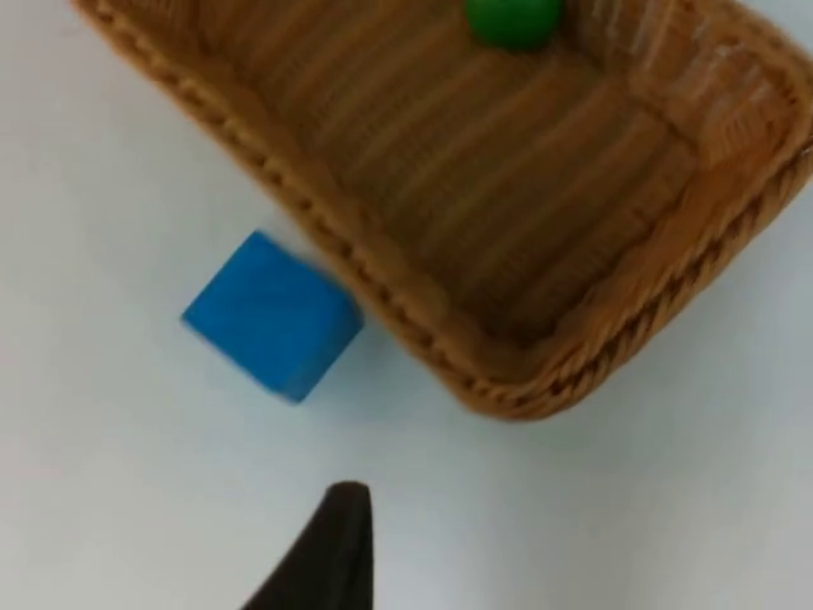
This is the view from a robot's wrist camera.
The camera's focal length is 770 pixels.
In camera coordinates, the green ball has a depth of 0.335 m.
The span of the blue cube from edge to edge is 0.062 m.
